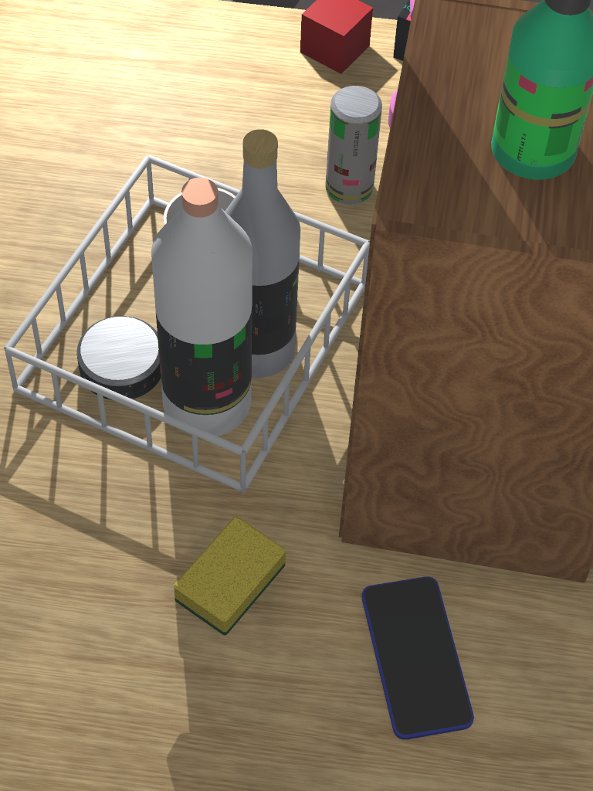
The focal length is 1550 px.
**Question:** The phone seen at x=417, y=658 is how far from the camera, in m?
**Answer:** 1.4

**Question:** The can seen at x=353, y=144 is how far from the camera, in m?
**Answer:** 1.6

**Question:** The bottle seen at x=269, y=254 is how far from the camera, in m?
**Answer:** 1.4

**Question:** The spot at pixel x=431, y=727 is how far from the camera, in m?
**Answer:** 1.3

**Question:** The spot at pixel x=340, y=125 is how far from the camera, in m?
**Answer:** 1.6

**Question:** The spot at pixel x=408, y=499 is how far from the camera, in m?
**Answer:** 1.4

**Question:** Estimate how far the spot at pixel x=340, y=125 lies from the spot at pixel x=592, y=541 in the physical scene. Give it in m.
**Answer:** 0.5

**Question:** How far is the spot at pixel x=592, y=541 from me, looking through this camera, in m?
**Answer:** 1.4

